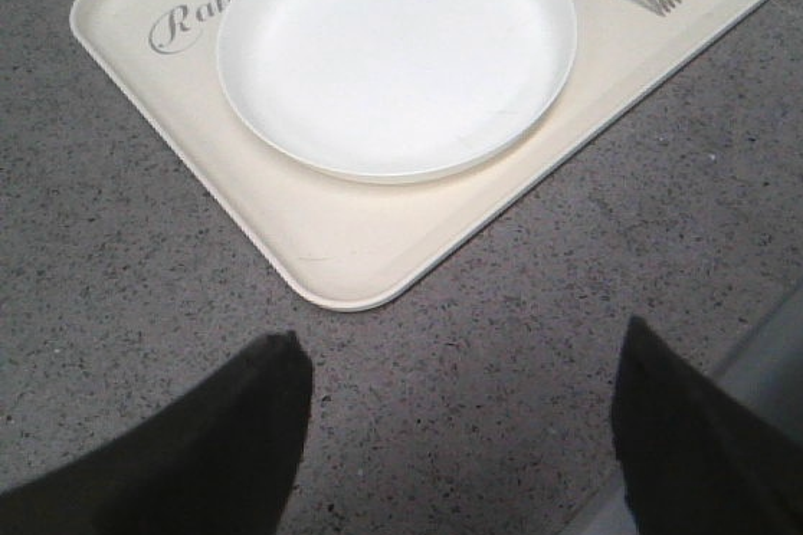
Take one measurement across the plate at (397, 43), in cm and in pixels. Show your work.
Actual span ≈ 18.3 cm
Opposite edges: (218, 46), (574, 46)
Span in the image = 574 - 218 = 356 px
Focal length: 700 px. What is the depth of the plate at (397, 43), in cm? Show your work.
Depth = focal length * actual span / span in the image = 700 * 18.3 / 356 = 36.0 cm
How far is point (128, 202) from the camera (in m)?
0.342
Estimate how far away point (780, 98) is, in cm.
35.9
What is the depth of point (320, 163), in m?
0.341
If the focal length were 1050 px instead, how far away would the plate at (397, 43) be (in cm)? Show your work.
Depth = focal length * actual span / span in the image = 1050 * 18.3 / 356 = 54.0 cm
